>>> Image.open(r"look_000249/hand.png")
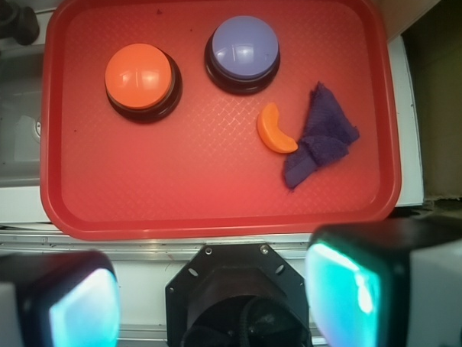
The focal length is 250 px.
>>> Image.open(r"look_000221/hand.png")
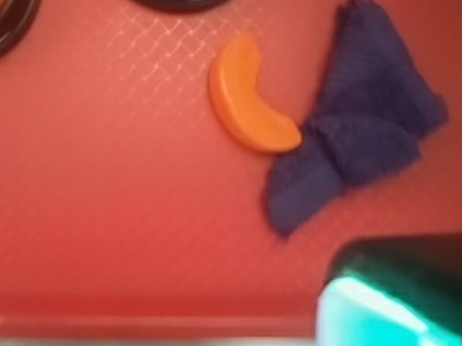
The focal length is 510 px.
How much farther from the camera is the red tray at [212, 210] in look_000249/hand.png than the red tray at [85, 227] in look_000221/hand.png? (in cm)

4.2 centimetres

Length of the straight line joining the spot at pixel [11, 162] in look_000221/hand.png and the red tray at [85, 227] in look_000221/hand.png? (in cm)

4.9 centimetres

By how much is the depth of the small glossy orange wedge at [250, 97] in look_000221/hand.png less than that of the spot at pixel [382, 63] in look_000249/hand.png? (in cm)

6.1 centimetres

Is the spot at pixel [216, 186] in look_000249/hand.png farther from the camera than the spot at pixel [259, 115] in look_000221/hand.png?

Yep

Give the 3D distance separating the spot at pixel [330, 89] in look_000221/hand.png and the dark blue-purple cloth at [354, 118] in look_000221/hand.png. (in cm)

1.8 centimetres

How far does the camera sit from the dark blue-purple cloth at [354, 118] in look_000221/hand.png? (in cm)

24.5 centimetres

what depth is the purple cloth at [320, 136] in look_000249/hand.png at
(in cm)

27.8 centimetres

